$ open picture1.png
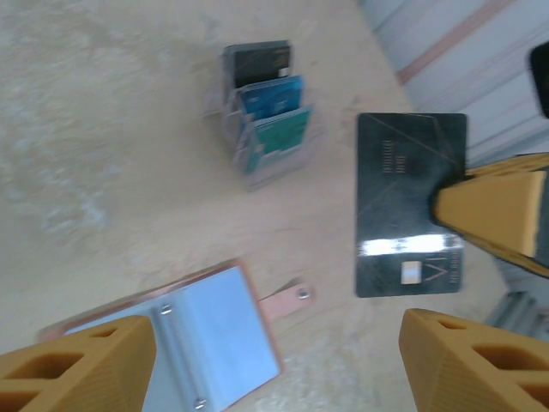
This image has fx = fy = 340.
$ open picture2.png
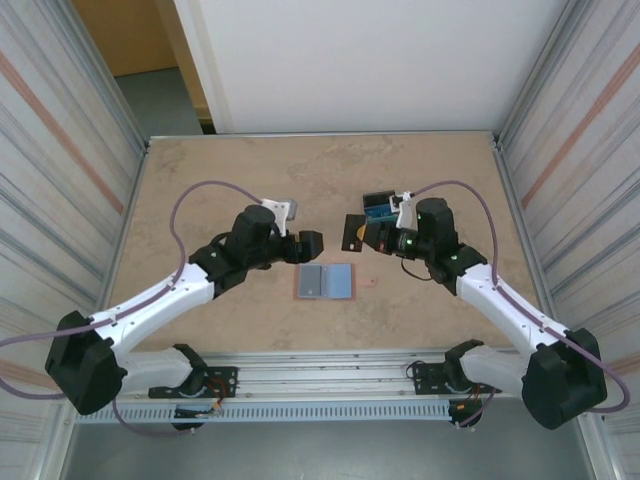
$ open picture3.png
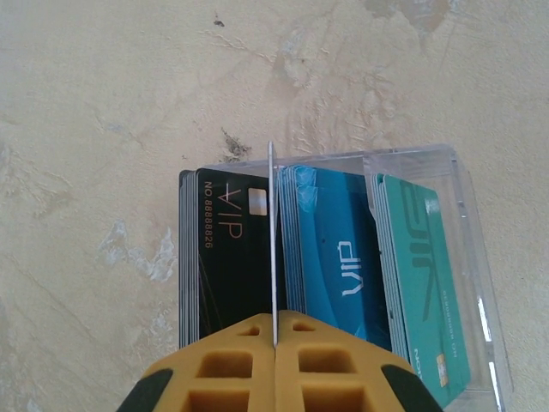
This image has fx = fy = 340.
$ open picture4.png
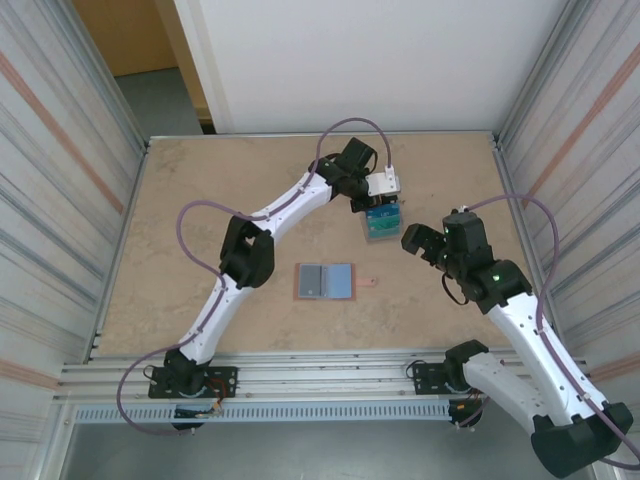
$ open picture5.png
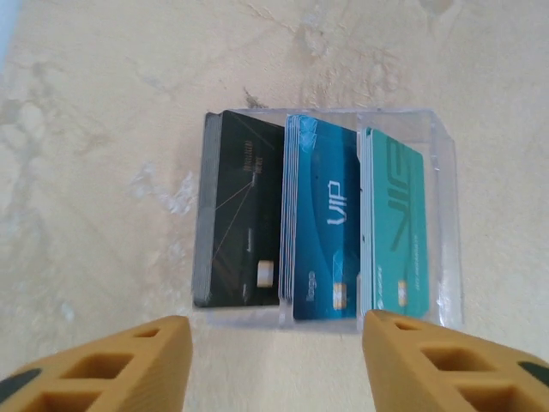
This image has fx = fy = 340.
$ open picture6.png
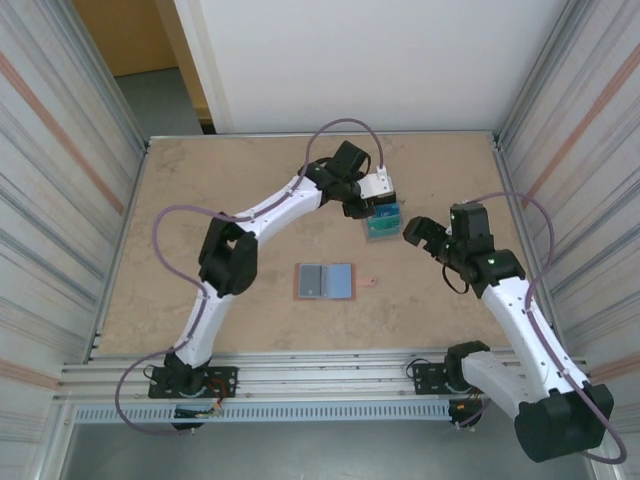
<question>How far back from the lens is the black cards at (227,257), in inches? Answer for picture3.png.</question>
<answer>about 4.8 inches</answer>
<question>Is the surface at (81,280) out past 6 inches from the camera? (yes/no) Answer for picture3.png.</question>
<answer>yes</answer>
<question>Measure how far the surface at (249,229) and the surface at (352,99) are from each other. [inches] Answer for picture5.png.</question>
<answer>about 4.6 inches</answer>
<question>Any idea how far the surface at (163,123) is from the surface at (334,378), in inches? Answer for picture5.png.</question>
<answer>about 8.3 inches</answer>
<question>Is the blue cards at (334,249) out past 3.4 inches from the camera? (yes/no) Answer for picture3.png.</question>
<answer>yes</answer>
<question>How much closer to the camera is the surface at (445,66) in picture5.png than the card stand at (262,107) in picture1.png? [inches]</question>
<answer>5.1 inches</answer>
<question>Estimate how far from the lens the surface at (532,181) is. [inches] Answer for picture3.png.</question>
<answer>about 6.3 inches</answer>
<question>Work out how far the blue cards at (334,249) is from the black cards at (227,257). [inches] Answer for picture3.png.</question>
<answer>about 1.6 inches</answer>
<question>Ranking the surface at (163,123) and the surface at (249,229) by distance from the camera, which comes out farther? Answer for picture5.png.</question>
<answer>the surface at (163,123)</answer>
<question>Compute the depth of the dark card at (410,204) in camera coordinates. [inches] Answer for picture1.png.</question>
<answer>about 6.1 inches</answer>
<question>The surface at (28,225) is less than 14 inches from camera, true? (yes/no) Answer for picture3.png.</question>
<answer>yes</answer>
